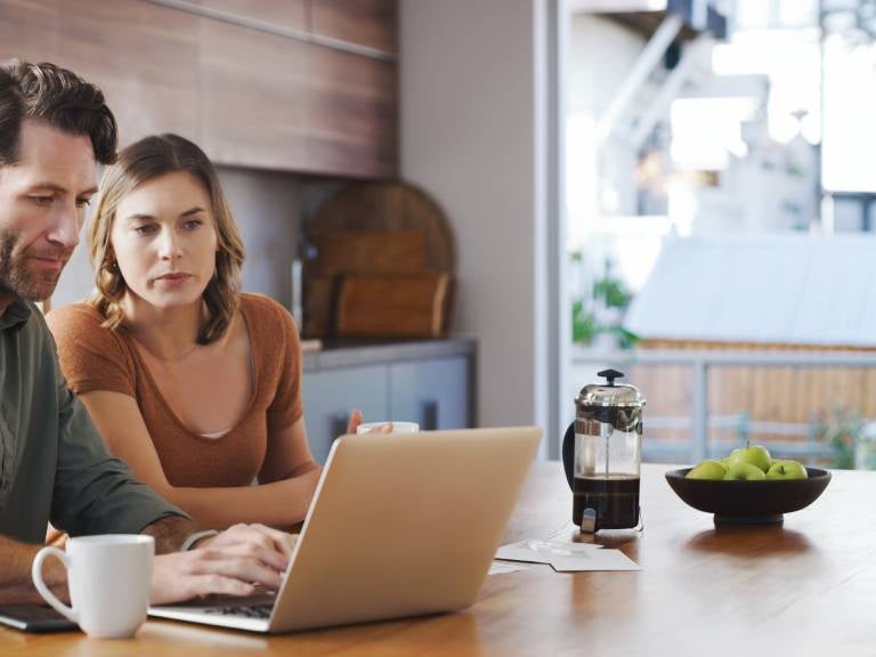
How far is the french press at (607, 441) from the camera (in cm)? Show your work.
Edge pixels: (604, 369), (599, 531)
Real span ≈ 24.0 cm
Span in the image = sqrt((604 - 599)^2 + (531 - 369)^2) = 162 px
Focal length ≈ 2470 px
Distance from the camera = focal length * real span / span in the image = 2470 * 24.0 / 162 = 365.9 cm
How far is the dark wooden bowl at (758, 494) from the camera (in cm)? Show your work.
Edge pixels: (665, 480), (831, 480)
Real span ≈ 24.9 cm
Span in the image = 831 - 665 = 166 px
Distance from the camera = focal length * real span / span in the image = 2470 * 24.9 / 166 = 370.5 cm
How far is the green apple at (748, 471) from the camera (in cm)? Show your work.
Edge pixels: (727, 470), (765, 472)
Real span ≈ 5.8 cm
Span in the image = sqrt((765 - 727)^2 + (472 - 470)^2) = 38 px
Distance from the camera = focal length * real span / span in the image = 2470 * 5.8 / 38 = 377.0 cm
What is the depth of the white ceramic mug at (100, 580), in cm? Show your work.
Edge pixels: (31, 578), (152, 578)
Real span ≈ 14.3 cm
Span in the image = 152 - 31 = 121 px
Distance from the camera = focal length * real span / span in the image = 2470 * 14.3 / 121 = 291.9 cm
